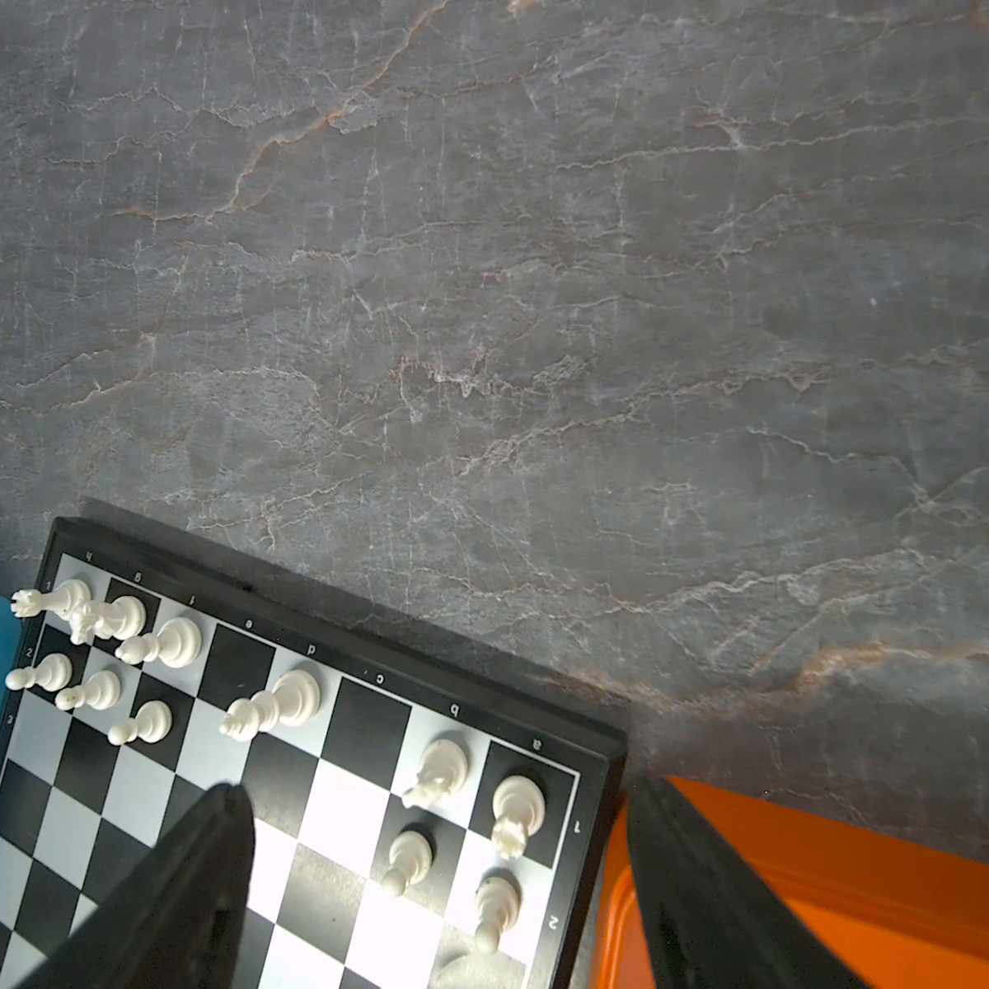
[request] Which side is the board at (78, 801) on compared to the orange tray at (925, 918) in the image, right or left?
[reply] left
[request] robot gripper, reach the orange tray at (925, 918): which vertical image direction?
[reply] down
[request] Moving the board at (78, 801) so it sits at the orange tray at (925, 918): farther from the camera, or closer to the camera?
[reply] closer
